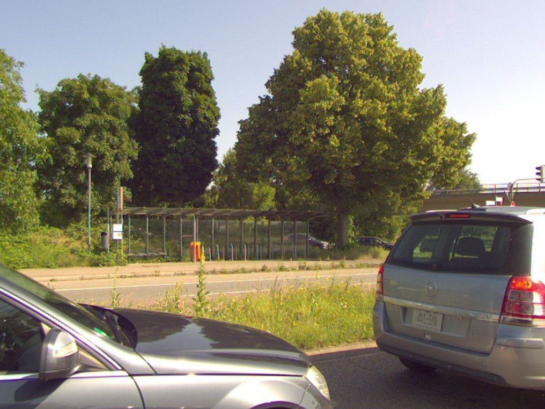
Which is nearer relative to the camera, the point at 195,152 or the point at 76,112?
the point at 76,112

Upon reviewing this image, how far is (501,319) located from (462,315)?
36 centimetres

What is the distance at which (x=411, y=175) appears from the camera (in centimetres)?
2965

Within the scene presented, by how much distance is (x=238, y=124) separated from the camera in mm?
31280

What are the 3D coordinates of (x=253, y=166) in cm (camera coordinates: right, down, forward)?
(-114, -219, 3161)

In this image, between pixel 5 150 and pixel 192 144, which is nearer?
pixel 5 150

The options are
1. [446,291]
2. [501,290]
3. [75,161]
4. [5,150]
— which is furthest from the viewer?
[75,161]

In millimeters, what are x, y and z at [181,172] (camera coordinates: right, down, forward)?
(-5718, -1940, 32856)

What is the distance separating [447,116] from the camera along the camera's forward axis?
32693 mm

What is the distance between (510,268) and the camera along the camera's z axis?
14.0 feet

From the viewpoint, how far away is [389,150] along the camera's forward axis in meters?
28.6

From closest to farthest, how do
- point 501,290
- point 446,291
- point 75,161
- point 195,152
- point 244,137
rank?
point 501,290
point 446,291
point 75,161
point 244,137
point 195,152

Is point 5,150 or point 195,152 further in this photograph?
point 195,152

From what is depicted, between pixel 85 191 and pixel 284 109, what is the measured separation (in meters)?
11.8

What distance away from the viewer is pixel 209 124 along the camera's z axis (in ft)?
113

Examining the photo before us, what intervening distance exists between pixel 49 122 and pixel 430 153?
21086 millimetres

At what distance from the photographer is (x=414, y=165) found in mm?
28721

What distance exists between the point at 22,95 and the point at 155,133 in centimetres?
892

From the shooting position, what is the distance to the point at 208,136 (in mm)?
33786

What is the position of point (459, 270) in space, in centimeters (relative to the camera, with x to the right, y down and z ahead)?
(149, 51, 436)

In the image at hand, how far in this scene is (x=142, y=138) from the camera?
1422 inches

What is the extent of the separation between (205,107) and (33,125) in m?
11.1

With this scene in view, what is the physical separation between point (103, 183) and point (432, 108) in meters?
19.3
